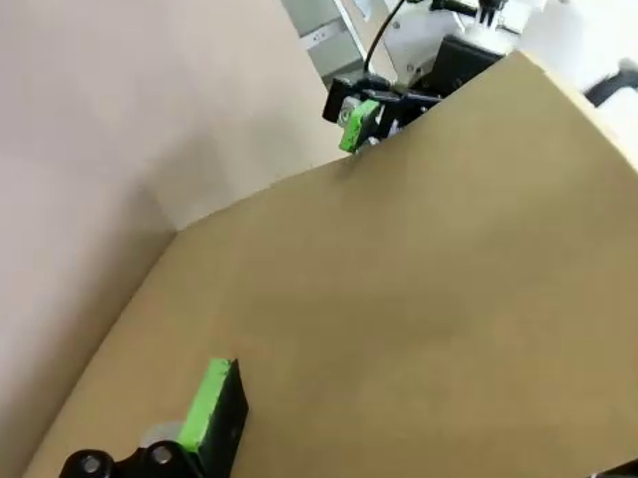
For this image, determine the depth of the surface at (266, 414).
5.4 in.
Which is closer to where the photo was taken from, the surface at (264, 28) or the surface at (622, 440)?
The surface at (622, 440).
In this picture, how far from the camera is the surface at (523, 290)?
4.4 in.
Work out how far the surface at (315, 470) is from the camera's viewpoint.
4.3 in.
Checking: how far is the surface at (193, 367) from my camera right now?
7.0 in.
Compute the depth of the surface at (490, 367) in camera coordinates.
4.0 in.
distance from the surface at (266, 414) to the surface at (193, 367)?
2.1 in.
